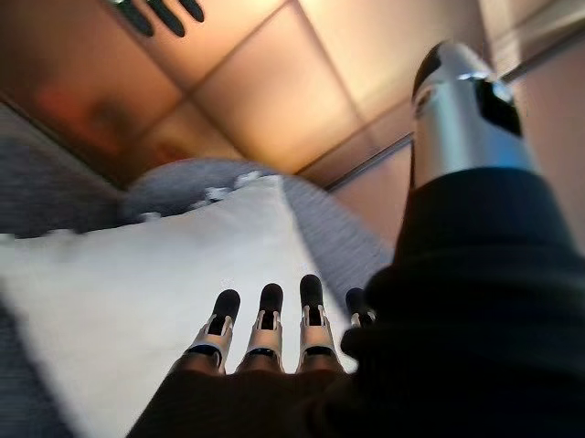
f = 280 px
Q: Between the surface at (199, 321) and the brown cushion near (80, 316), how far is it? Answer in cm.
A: Not in the image.
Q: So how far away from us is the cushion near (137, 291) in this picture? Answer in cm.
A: 27.4
